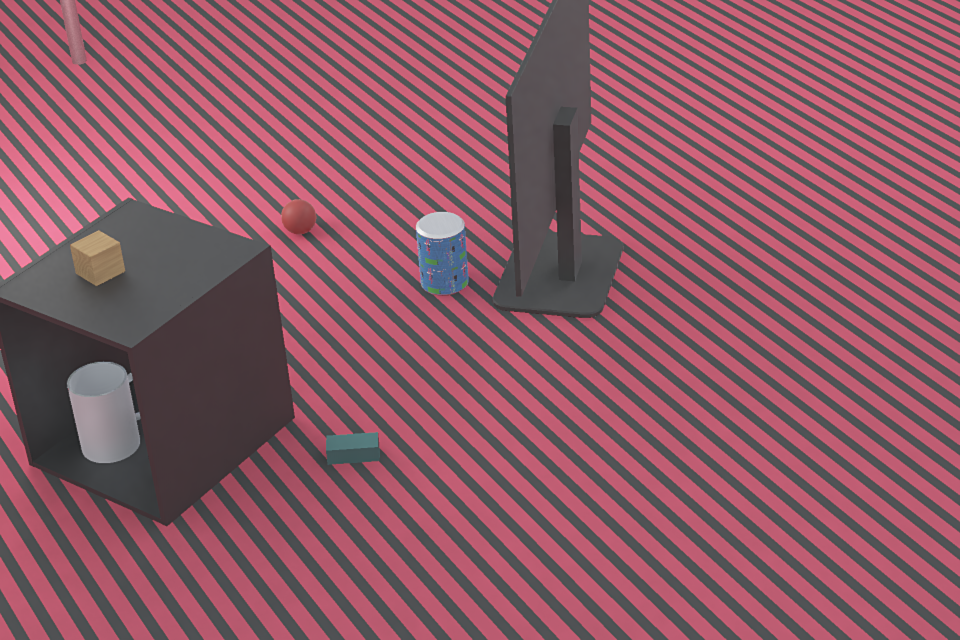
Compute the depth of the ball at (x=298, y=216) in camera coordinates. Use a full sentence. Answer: The distance between the lens and the ball at (x=298, y=216) is 2.97 meters.
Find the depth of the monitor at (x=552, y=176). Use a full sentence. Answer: In this image, the depth of the monitor at (x=552, y=176) is roughly 2.73 meters.
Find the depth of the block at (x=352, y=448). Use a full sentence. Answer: The picture puts the block at (x=352, y=448) at a depth of 2.50 meters.
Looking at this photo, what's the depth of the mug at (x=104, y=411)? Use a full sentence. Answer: The mug at (x=104, y=411) lies at roughly 2.49 meters from the camera.
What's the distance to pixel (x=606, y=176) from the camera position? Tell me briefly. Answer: Pixel (x=606, y=176) lies at roughly 3.11 meters from the camera.
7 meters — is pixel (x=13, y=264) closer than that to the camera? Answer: Yes.
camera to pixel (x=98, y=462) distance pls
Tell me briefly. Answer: From the lens, pixel (x=98, y=462) is about 2.53 meters away.
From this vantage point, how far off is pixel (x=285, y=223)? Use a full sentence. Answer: From the viewpoint of this photo, pixel (x=285, y=223) is 2.99 meters away.
